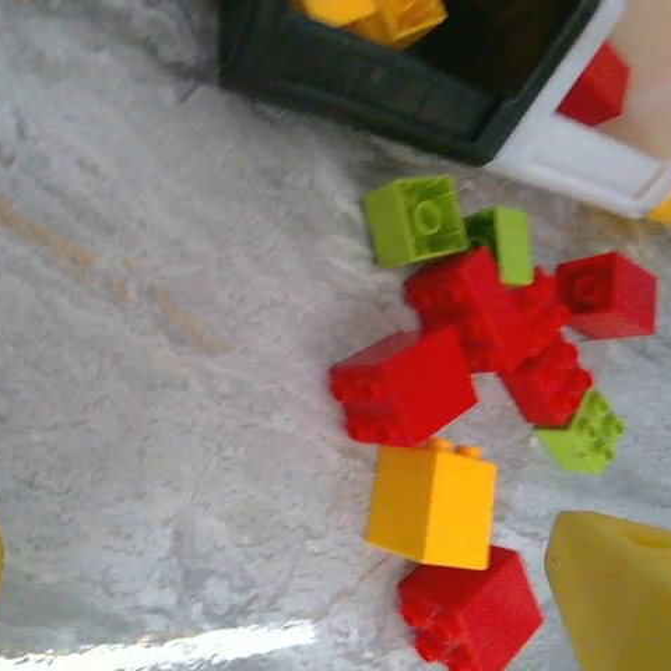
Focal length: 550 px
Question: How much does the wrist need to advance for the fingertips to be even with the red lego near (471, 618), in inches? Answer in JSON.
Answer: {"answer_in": 2.5}

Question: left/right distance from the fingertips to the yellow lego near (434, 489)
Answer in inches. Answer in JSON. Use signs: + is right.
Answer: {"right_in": 2.2}

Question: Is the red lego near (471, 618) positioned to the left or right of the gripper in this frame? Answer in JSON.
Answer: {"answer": "right"}

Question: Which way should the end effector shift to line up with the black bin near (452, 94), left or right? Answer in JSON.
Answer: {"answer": "right"}

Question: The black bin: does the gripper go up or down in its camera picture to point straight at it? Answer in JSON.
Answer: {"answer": "up"}

